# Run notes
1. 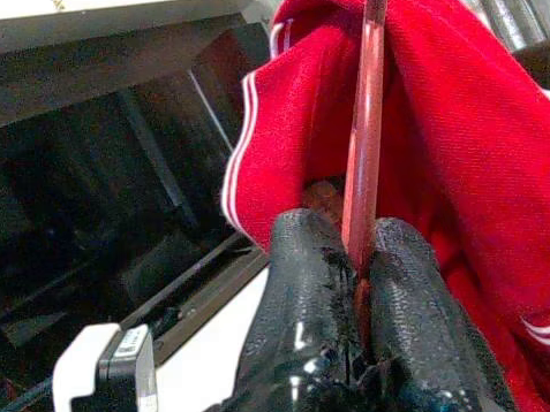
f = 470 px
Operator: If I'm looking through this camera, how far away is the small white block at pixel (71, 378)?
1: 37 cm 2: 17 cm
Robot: 2
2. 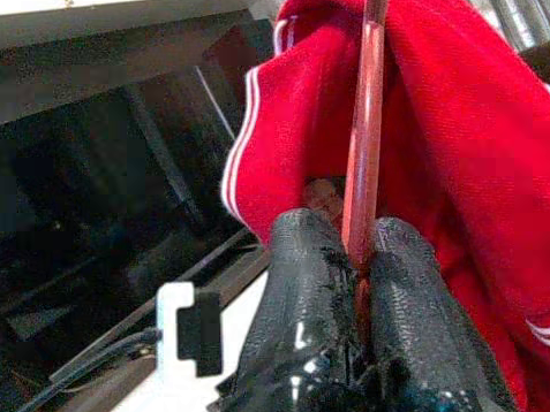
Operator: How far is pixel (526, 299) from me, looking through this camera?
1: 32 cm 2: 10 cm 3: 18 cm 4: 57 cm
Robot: 3
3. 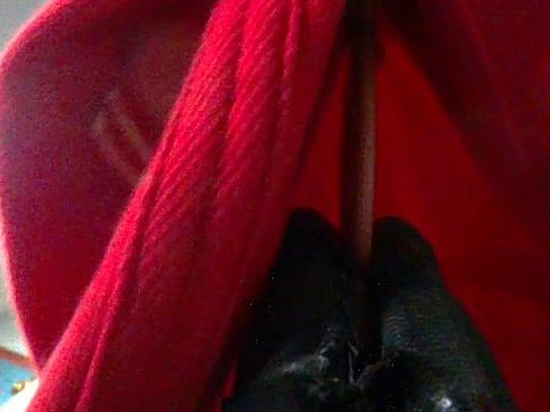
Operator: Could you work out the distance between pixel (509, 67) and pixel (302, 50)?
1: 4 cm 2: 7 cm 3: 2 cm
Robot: 1
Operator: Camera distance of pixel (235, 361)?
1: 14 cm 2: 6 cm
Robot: 2
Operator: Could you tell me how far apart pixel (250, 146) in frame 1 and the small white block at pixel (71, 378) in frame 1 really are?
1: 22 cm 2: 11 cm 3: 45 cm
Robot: 2
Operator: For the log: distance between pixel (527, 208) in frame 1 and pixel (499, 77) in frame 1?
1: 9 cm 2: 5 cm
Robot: 2
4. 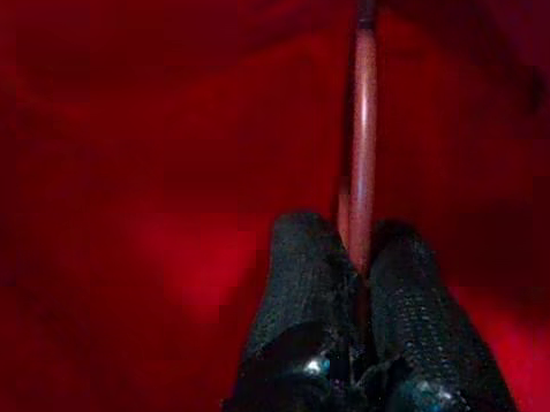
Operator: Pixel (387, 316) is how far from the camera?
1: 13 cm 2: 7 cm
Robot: 2
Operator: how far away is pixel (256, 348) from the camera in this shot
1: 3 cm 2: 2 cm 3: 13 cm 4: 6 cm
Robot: 4
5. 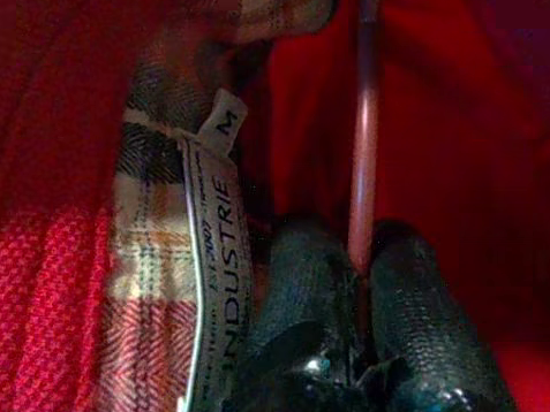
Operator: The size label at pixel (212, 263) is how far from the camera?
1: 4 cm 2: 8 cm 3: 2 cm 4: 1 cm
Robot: 2
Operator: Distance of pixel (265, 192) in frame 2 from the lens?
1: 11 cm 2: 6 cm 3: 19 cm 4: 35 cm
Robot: 3
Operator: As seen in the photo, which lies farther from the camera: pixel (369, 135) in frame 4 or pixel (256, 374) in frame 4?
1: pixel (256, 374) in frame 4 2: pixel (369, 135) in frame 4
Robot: 2
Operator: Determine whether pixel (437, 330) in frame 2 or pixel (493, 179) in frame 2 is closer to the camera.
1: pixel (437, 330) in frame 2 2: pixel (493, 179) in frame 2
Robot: 1
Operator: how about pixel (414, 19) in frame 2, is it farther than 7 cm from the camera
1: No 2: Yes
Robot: 2
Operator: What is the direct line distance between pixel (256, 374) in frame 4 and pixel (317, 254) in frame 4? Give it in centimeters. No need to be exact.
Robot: 2 cm.
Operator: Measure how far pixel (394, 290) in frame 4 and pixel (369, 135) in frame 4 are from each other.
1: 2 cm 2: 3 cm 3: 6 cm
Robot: 2
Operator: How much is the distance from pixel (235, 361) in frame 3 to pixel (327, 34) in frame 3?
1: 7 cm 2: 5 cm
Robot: 2
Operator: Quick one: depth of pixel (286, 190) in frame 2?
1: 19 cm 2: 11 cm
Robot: 1
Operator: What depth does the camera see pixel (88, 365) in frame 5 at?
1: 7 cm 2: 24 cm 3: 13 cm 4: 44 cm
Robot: 1
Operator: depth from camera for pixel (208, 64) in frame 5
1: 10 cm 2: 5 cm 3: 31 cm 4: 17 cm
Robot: 1
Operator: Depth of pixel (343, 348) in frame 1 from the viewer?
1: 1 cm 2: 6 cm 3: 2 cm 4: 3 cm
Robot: 2
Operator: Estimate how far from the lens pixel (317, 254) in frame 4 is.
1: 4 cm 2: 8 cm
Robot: 2
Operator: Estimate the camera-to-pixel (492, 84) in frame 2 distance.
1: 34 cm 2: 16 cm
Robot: 2
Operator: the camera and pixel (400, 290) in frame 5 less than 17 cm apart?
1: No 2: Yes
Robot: 2
